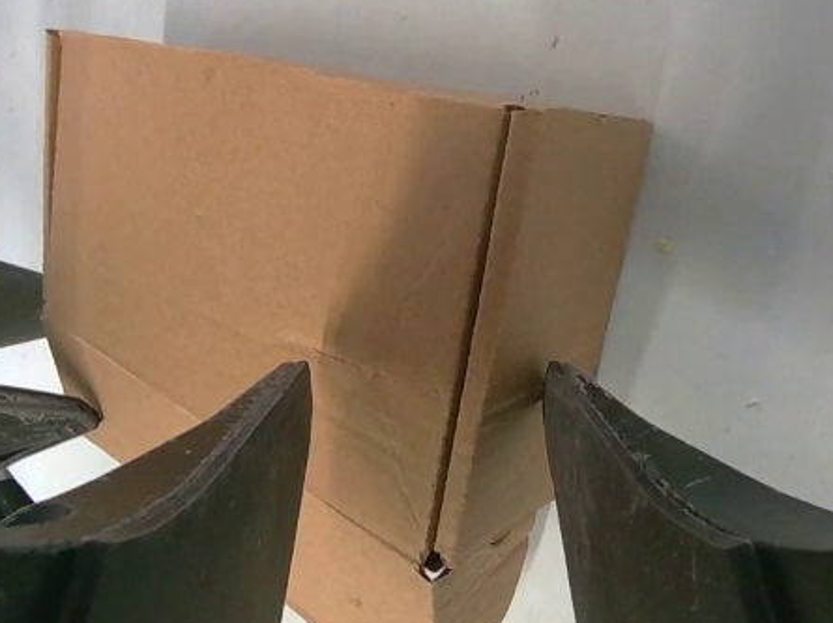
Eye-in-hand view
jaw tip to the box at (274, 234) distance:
51mm
